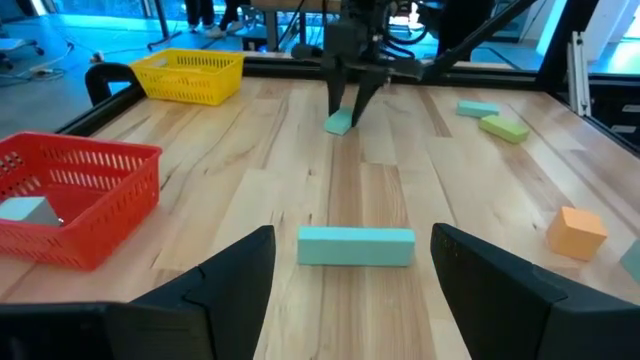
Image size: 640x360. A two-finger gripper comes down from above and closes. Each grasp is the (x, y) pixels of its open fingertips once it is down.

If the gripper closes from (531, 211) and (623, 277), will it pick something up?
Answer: Yes

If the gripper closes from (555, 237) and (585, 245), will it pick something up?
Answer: No

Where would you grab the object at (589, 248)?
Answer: [[537, 232], [603, 248]]

